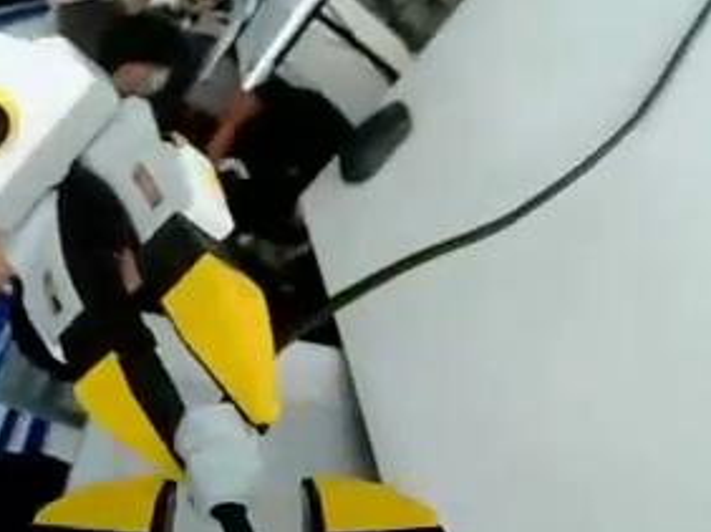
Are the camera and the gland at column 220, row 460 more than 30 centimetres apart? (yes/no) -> no
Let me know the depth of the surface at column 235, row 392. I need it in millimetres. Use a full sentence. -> The z-distance from the camera to the surface at column 235, row 392 is 134 millimetres.
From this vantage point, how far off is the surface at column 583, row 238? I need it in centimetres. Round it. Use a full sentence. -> The surface at column 583, row 238 lies at roughly 30 centimetres from the camera.
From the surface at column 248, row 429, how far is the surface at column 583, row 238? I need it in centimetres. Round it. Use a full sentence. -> The distance from the surface at column 248, row 429 to the surface at column 583, row 238 is 24 centimetres.
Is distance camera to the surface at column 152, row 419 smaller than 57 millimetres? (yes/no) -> no
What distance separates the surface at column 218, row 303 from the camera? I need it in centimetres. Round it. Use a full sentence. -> In camera coordinates, the surface at column 218, row 303 has a depth of 14 centimetres.
